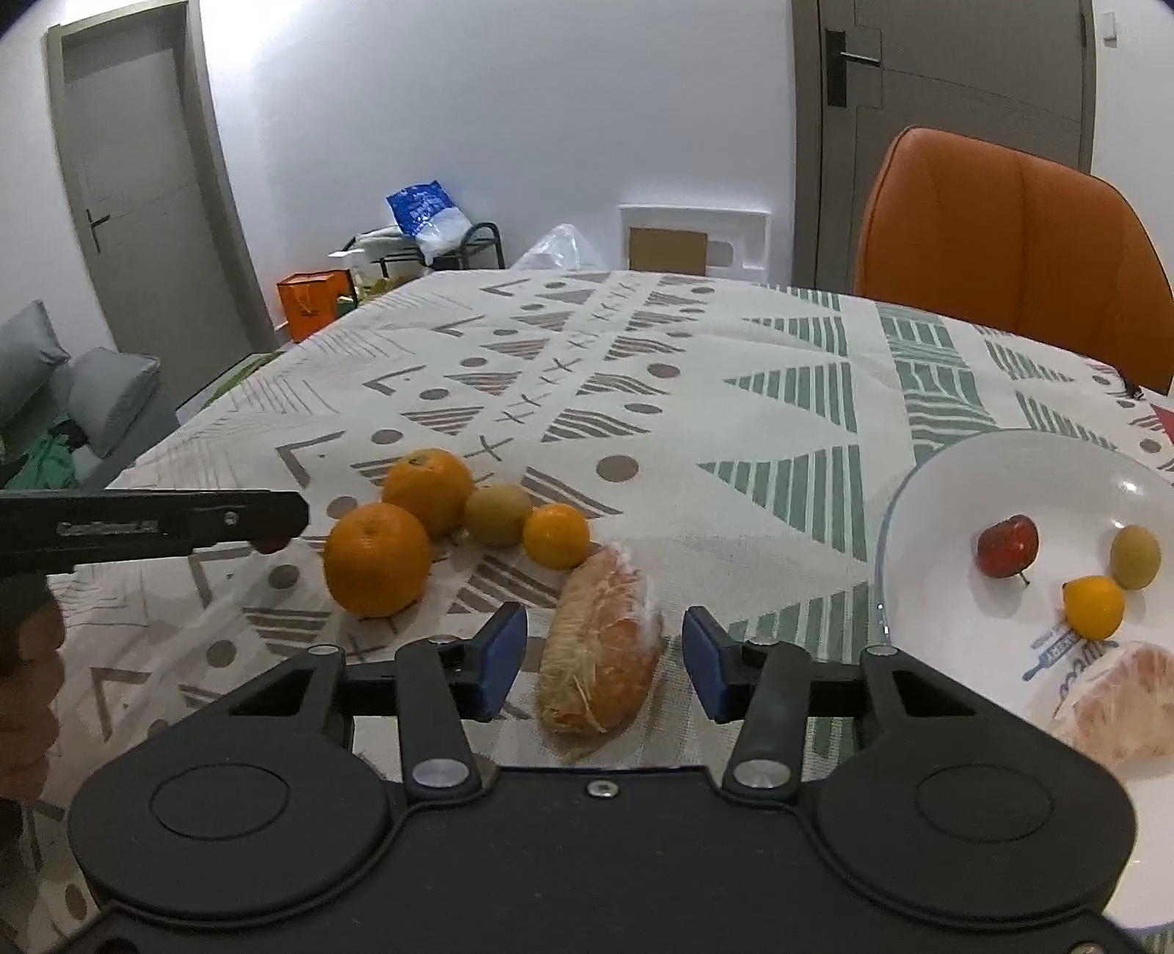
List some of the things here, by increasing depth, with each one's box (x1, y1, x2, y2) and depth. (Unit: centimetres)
- peeled pomelo segment: [537, 545, 663, 736], 13.0 cm
- white plate: [877, 431, 1174, 933], 15.5 cm
- orange fruit: [323, 503, 432, 618], 18.4 cm
- orange fruit: [522, 503, 590, 570], 20.1 cm
- orange fruit: [382, 448, 475, 537], 21.5 cm
- white plastic bag: [511, 223, 606, 270], 154.9 cm
- blue and white bag: [387, 181, 471, 265], 167.7 cm
- orange box: [277, 270, 349, 342], 216.6 cm

